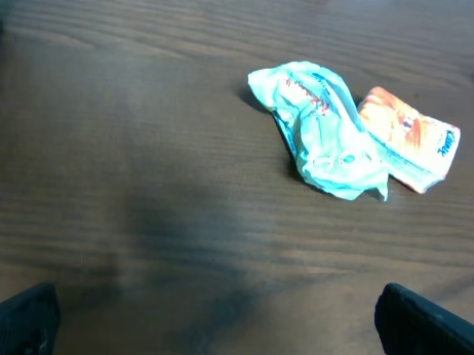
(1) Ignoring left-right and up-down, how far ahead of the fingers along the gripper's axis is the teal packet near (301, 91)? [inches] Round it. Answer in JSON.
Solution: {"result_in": 6}
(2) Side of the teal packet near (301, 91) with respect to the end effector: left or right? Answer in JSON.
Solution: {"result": "right"}
